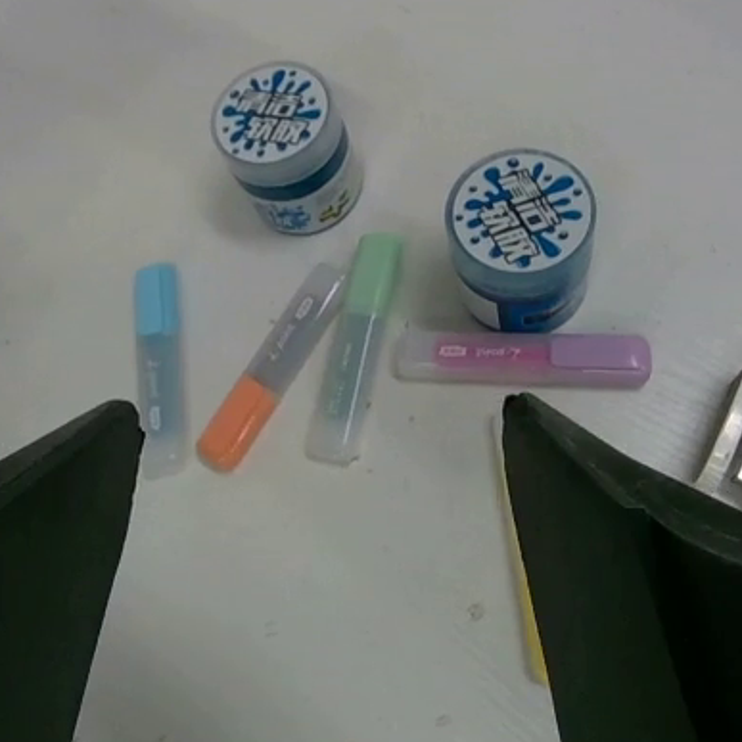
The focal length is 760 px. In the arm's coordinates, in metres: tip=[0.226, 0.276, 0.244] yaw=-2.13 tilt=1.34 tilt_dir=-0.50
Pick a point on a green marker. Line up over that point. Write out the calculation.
Green marker: pixel (340, 413)
Where the gripper would land: (448, 565)
Gap right in the picture ≈ -0.047 m
Gap up in the picture ≈ 0.071 m
Picture right, in the arm's axes = (cos(yaw), sin(yaw)) = (cos(-2.13), sin(-2.13)) = (-0.531, -0.848)
Picture up, in the arm's axes = (-sin(yaw), cos(yaw)) = (0.848, -0.531)
Move = gap right × picture right + gap up × picture up = -0.047 × (-0.531, -0.848) + 0.071 × (0.848, -0.531) = (0.085, 0.002) m
Goal = tip + move = (0.226, 0.276) + (0.085, 0.002) = (0.311, 0.278) m
Distance to move = √(0.085² + 0.002²) = 0.085 m
Lined up already (within 0.02 m)? 0.085 ≥ 0.02, so no
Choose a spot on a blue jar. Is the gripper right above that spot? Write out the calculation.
Blue jar: pixel (520, 208)
Where the gripper would land: (448, 565)
Gap right in the picture ≈ 0.048 m
Gap up in the picture ≈ 0.134 m
Picture right, in the arm's axes = (cos(yaw), sin(yaw)) = (cos(-2.13), sin(-2.13)) = (-0.531, -0.848)
Picture up, in the arm's axes = (-sin(yaw), cos(yaw)) = (0.848, -0.531)
Move = gap right × picture right + gap up × picture up = 0.048 × (-0.531, -0.848) + 0.134 × (0.848, -0.531) = (0.088, -0.112) m
Goal = tip + move = (0.226, 0.276) + (0.088, -0.112) = (0.314, 0.164) m
Distance to move = √(0.088² + (-0.112)²) = 0.142 m
Lined up (within 0.02 m)? 0.142 ≥ 0.02, so no
